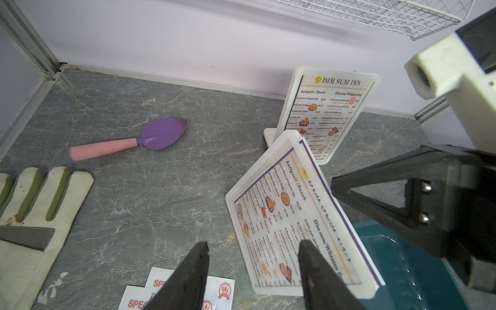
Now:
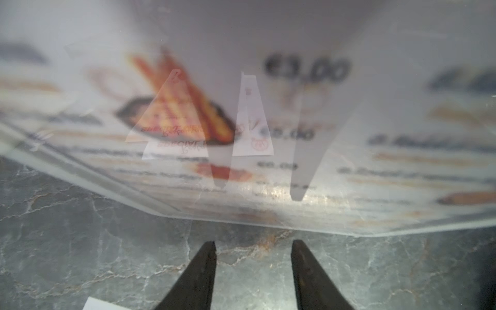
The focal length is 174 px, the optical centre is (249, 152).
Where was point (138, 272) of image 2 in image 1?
[174, 255]
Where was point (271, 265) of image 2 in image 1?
[233, 247]
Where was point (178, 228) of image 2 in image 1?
[192, 234]
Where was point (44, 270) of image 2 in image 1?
[126, 259]
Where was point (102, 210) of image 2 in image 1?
[157, 228]
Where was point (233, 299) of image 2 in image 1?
[217, 263]
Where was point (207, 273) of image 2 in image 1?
on the gripper
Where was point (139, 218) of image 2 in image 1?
[174, 231]
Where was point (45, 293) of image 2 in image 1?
[127, 270]
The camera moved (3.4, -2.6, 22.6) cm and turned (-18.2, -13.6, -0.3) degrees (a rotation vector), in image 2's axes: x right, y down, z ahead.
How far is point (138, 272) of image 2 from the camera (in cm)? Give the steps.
Match in image 1: (174, 255)
Lens distortion: small, but non-square pixels can throw off triangulation
Depth by eye ≈ 13.5 cm
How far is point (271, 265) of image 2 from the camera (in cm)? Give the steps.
Match in image 1: (233, 247)
Lens distortion: small, but non-square pixels can throw off triangulation
Depth by eye ≈ 13.5 cm
